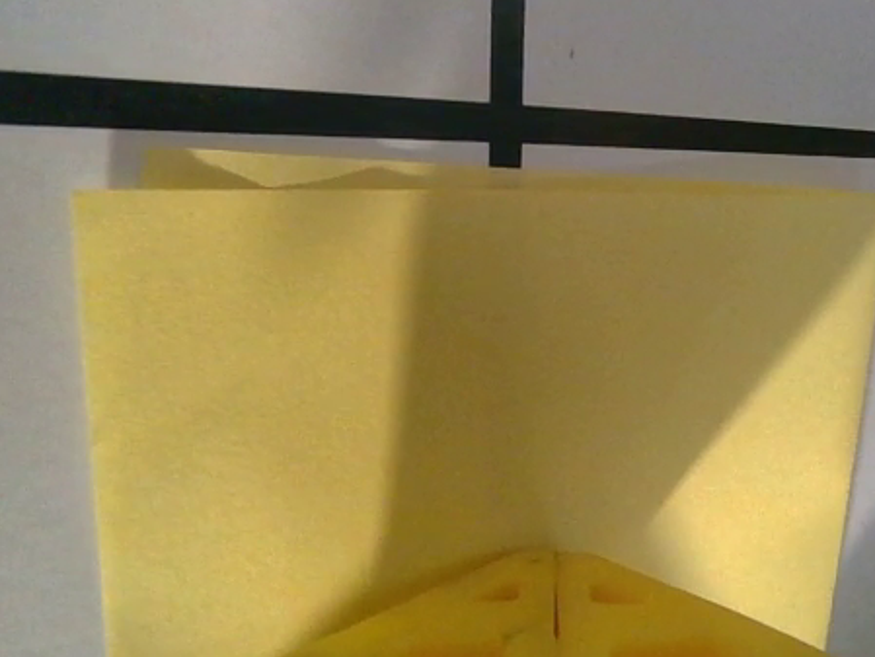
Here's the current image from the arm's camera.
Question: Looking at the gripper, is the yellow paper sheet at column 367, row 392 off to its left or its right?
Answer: Left

